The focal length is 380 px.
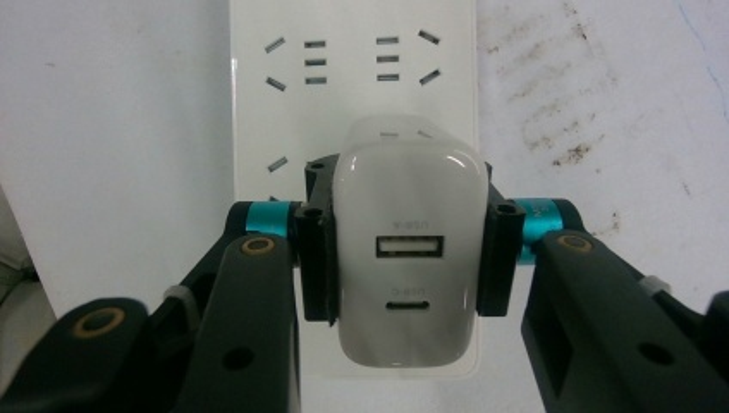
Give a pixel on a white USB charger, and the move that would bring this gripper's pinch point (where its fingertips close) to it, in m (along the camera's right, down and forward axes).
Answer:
[408, 258], offset (0.001, 0.006, -0.027)

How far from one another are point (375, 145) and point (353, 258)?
1.05 inches

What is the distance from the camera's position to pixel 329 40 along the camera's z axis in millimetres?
130

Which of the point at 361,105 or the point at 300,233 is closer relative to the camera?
the point at 300,233

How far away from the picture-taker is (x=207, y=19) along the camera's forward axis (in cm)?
16.2

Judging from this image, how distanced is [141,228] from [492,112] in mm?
161

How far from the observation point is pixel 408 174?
0.080 metres

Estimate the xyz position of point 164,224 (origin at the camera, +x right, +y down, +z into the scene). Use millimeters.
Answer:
(-89, 8, 166)

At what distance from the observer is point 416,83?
128 mm

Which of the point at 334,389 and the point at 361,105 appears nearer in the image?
the point at 361,105

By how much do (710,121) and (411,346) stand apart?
0.510 ft

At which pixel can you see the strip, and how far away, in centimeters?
[353, 78], 12.9 centimeters

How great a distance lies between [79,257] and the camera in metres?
0.169

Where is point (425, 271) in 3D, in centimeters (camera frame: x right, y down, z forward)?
(1.4, 1.5, 8.7)

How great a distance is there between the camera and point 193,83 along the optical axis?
0.163 m

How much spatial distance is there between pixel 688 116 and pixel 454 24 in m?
0.106

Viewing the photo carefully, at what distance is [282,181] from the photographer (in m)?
0.132

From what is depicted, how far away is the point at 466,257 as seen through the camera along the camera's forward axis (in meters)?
0.086

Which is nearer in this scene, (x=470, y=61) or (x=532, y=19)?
(x=470, y=61)
